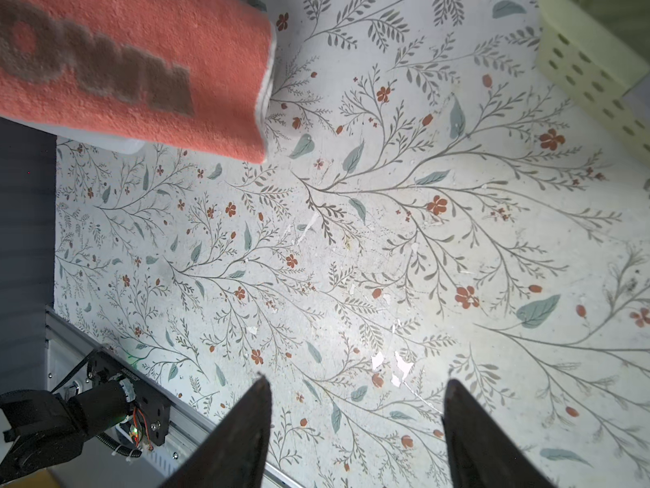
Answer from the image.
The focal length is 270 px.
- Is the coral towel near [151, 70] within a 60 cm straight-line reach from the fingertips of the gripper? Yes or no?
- yes
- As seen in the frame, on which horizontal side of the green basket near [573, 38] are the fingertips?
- left
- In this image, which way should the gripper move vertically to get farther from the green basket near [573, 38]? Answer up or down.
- down
